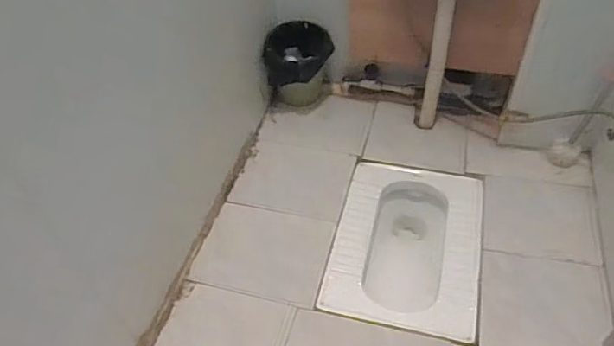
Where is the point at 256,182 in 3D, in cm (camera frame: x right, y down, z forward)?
(-17.1, 3.4, 163.4)

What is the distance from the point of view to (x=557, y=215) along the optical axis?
149.5cm

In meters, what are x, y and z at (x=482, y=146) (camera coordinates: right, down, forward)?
(0.616, -0.093, 1.706)

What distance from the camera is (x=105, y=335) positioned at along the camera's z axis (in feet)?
3.525

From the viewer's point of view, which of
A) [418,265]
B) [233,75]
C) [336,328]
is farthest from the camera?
[233,75]

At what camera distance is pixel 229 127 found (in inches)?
62.00

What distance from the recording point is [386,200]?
1592mm

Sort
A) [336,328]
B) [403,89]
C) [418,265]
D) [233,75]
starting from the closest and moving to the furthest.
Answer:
[336,328] → [418,265] → [233,75] → [403,89]

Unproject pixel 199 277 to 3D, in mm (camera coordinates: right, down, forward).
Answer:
(-307, 297, 1383)

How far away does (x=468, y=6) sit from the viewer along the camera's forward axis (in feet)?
4.788

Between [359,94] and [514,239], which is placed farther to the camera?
[359,94]

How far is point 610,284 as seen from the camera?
4.239 feet

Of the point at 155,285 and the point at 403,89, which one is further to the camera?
the point at 403,89

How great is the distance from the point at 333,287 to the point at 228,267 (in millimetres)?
311

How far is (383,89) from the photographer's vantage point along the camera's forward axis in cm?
184.7

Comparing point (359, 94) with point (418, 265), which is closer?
point (418, 265)

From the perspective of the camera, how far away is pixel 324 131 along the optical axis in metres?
1.814

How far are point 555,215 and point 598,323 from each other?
37.6cm

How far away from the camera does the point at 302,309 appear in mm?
1292

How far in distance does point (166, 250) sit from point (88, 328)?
316mm

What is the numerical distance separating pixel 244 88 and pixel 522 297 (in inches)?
42.22

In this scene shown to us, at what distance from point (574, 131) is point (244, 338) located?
121.5 centimetres

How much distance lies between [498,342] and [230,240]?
2.590ft
